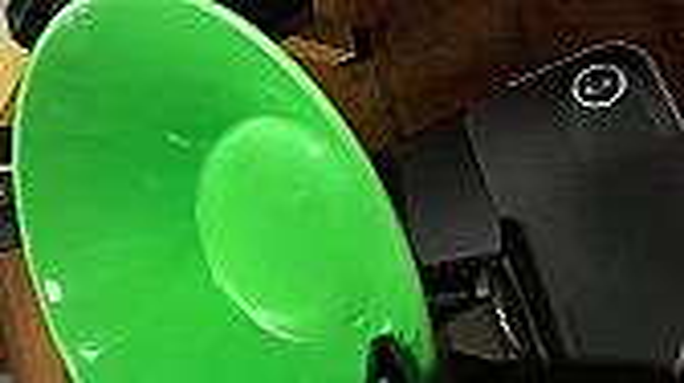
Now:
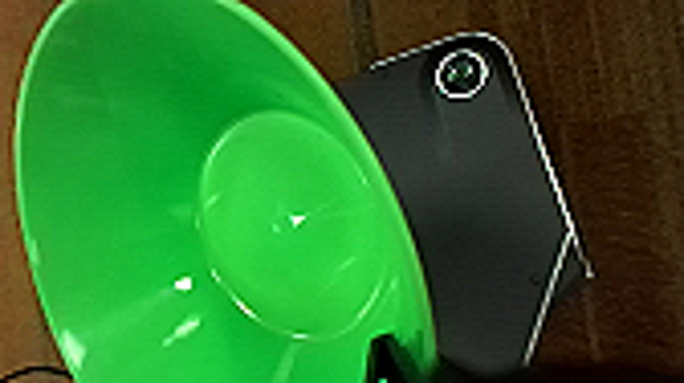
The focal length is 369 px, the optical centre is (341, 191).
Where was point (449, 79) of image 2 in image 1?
[587, 92]
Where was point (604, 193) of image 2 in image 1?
out of view
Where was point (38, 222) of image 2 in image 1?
moved
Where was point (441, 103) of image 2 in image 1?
[580, 114]
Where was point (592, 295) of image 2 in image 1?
out of view
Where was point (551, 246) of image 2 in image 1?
out of view
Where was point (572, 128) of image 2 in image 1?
out of view
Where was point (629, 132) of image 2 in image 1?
out of view
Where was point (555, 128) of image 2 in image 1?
out of view
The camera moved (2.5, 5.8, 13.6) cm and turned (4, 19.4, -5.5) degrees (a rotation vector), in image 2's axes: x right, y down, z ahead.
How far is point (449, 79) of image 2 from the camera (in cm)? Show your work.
Match in image 1: (587, 92)
Lens distortion: small
Corrected for the turn = (587, 92) rotated by (-4, -19.4, 5.5) degrees = (439, 146)
Parallax in y = 146 - 79 = 67 px
Pixels from centre = 146 - 191 = -45 px
Depth = (focal length × move down - pixels from centre × move ahead) / parallax = (369 × 5.8 - (-45) × 13.6) / 67 = (2140.2 - (-612)) / 67 = 2752.2 / 67 = 41.1 cm
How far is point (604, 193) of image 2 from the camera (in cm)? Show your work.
Match in image 1: out of view, so can't triangulate
Depth by eye ≈ 60.8 cm
